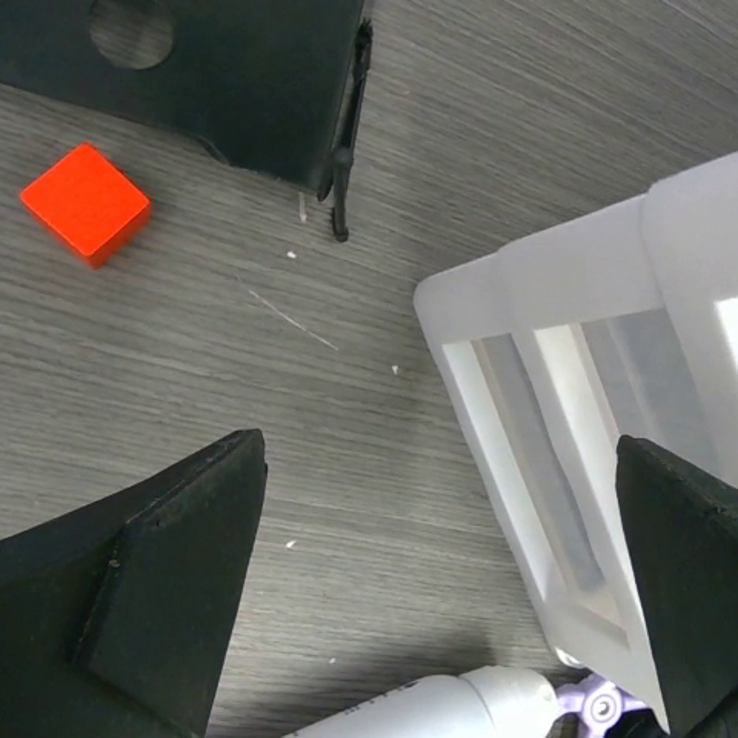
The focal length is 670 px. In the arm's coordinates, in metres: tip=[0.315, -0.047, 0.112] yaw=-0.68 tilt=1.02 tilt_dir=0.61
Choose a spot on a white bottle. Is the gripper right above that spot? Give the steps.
White bottle: at (492, 703)
Where the gripper would land: (331, 446)
Gap right in the picture: about 0.050 m
Gap up in the picture: about -0.087 m
Picture right, in the arm's axes = (cos(yaw), sin(yaw)) = (cos(-0.68), sin(-0.68)) = (0.778, -0.629)
Picture up, in the arm's axes = (-sin(yaw), cos(yaw)) = (0.629, 0.778)
Move = gap right * picture right + gap up * picture up = 0.050 * (0.778, -0.629) + (-0.087) * (0.629, 0.778) = (-0.016, -0.099) m
New position = tip + move = (0.315, -0.047) + (-0.016, -0.099) = (0.299, -0.146) m
Distance to move = sqrt((-0.016)^2 + (-0.099)^2) = 0.100 m
Lined up (within 0.02 m)? 0.100 >= 0.02, so no
